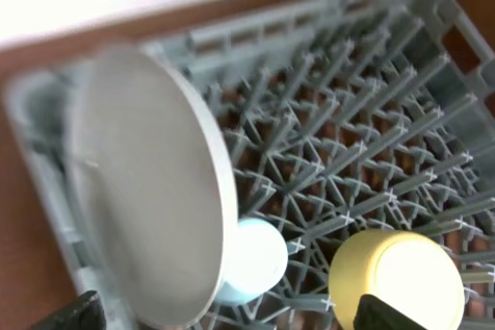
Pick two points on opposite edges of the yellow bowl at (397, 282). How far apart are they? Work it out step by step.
Real size ≈ 11.7 cm
Edge pixels: (328, 283), (463, 285)
Size in the image = √((463 − 328)² + (285 − 283)²) = 135 px
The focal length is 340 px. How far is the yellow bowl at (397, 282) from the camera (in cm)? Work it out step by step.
Distance = focal length × real size ÷ size in the image = 340 × 11.7 ÷ 135 = 29.5 cm
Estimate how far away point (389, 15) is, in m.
0.41
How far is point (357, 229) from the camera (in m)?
0.39
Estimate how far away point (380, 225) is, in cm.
38.8
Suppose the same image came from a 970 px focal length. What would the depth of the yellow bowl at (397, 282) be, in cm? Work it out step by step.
Distance = focal length × real size ÷ size in the image = 970 × 11.7 ÷ 135 = 84.1 cm
